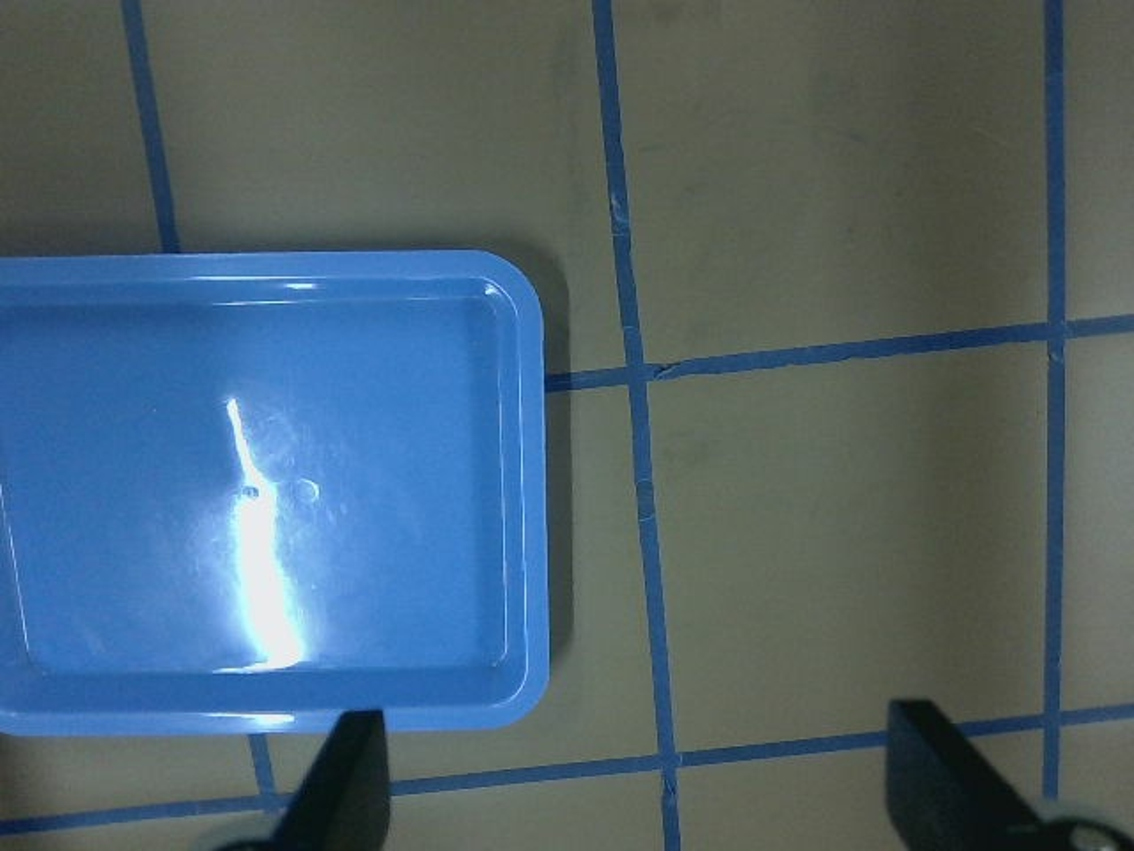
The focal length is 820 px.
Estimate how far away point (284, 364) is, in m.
0.459
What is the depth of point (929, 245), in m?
0.453
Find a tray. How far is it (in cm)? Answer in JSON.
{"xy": [273, 456], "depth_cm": 46.8}
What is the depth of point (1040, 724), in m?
0.508
